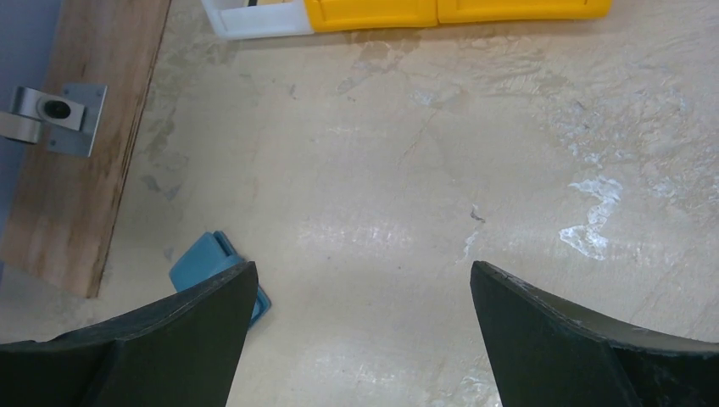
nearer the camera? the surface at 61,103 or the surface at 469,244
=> The surface at 469,244.
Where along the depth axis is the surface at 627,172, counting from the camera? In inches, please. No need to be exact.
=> Around 10 inches.
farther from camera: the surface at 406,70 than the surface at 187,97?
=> No.
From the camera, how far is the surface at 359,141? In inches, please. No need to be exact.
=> Around 14 inches.
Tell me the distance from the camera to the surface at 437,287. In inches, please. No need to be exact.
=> Around 12 inches.
